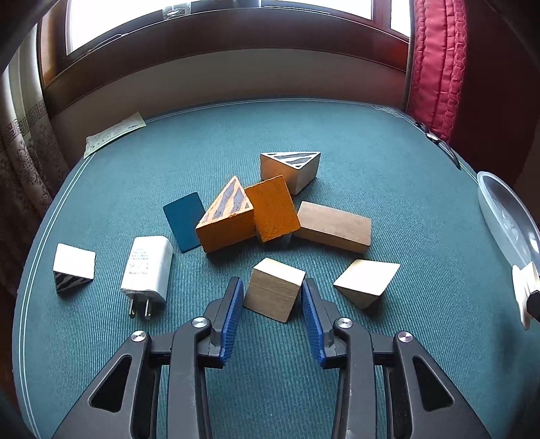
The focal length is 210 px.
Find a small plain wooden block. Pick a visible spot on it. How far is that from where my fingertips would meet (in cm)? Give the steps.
Where the fingertips would meet: pixel (270, 282), depth ≈ 13.1 cm
Small plain wooden block: pixel (274, 293), depth ≈ 11.7 cm
Ahead = object depth − fingertip depth = 11.7 − 13.1 = -1.4 cm
Right of the fingertips ≈ 0.3 cm
Down from the fingertips ≈ 0.3 cm
Straight-line distance = √(ahead² + right² + down²) = √((-1.4)² + 0.3² + 0.3²) = 1.5 cm
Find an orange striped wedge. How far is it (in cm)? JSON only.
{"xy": [225, 220], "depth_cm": 13.3}
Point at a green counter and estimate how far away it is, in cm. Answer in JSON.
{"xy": [422, 189], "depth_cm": 20.7}
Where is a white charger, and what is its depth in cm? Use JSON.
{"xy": [147, 270], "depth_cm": 11.6}
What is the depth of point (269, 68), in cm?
36.9
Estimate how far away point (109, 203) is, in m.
0.185
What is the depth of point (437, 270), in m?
0.137
